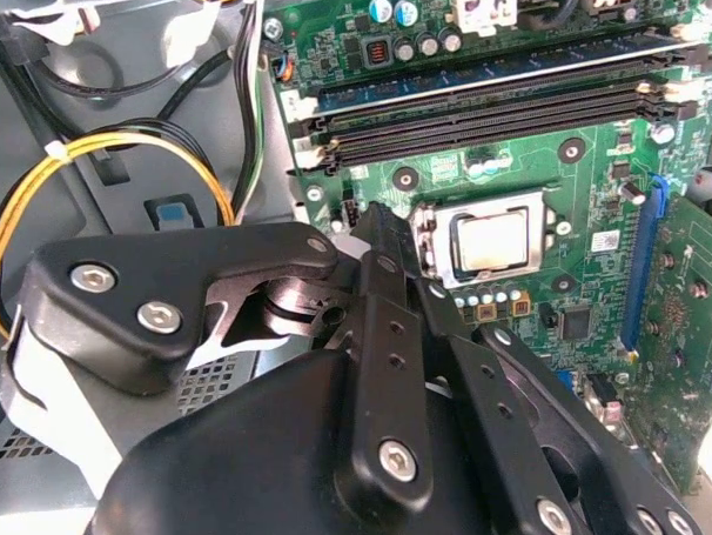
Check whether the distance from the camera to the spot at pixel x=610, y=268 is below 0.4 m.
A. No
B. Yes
B
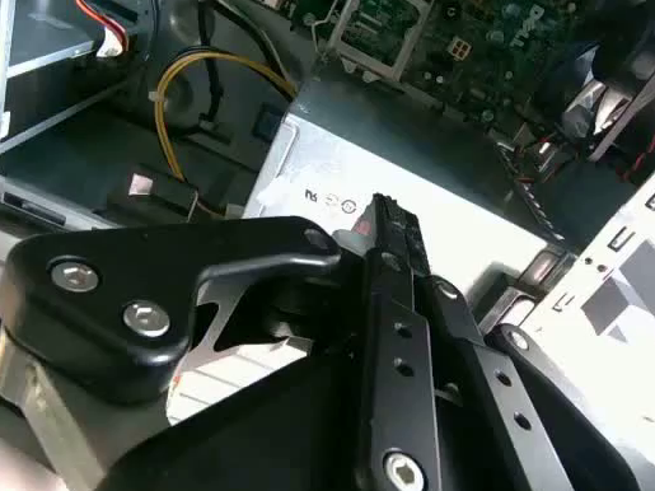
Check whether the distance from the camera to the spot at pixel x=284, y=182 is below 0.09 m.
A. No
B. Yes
A
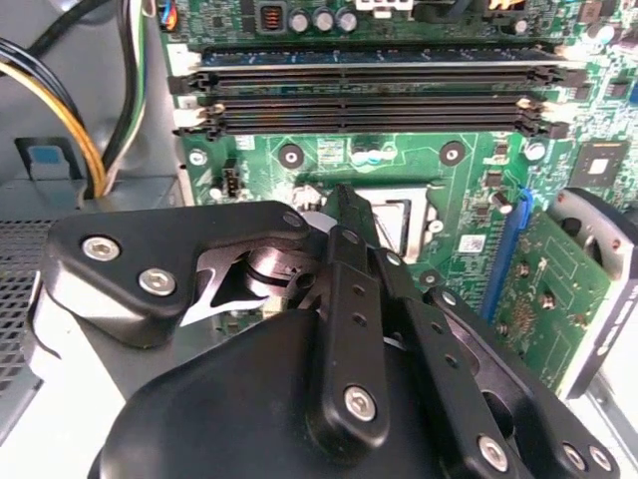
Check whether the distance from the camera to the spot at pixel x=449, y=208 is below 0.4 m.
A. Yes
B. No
A
